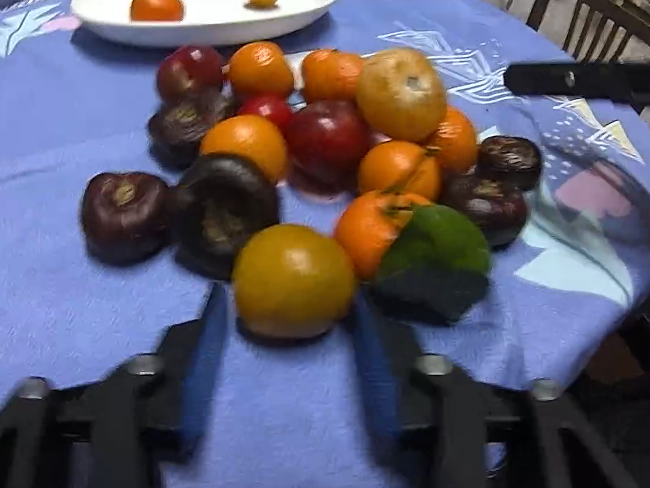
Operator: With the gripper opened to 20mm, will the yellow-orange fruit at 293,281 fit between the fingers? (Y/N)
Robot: N
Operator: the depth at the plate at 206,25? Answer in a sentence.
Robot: I'd say 234mm.
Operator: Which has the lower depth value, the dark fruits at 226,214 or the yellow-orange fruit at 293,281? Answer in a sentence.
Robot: The yellow-orange fruit is nearer.
